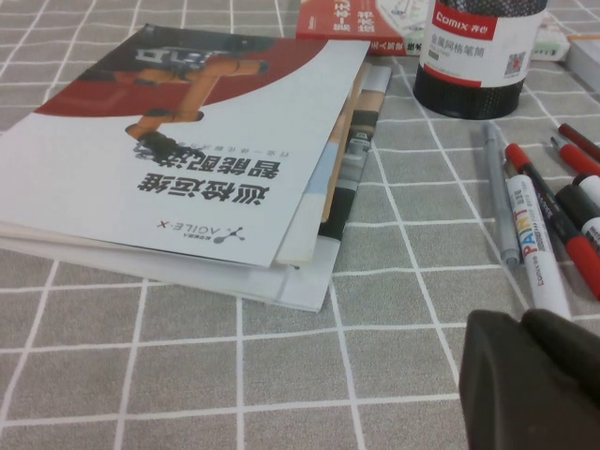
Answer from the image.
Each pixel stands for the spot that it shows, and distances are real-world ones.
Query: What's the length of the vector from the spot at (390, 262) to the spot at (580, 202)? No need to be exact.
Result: about 121 millimeters
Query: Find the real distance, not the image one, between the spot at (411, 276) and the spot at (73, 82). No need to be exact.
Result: about 312 millimeters
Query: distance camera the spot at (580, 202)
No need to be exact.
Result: about 335 millimeters
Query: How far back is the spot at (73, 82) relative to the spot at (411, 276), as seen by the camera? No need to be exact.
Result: about 146 millimeters
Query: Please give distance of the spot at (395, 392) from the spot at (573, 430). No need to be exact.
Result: about 178 millimeters
